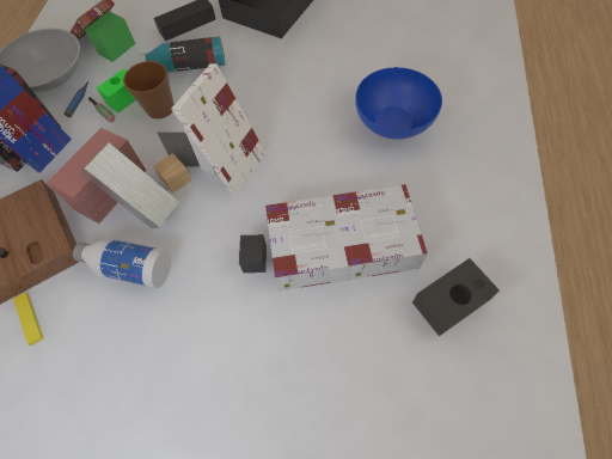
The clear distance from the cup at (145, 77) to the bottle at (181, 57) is 5 centimeters.
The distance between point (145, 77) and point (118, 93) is 6 centimeters.
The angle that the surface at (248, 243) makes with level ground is 0°.
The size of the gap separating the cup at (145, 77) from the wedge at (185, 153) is 8 centimeters.
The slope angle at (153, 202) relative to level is 45°.
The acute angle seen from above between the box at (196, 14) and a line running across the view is 32°.
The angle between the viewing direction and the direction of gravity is 28°.
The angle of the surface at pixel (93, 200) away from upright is 0°.
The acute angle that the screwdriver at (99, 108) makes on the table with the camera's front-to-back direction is 42°.
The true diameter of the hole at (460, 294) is 3 centimeters.
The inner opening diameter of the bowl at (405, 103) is 15 centimeters.
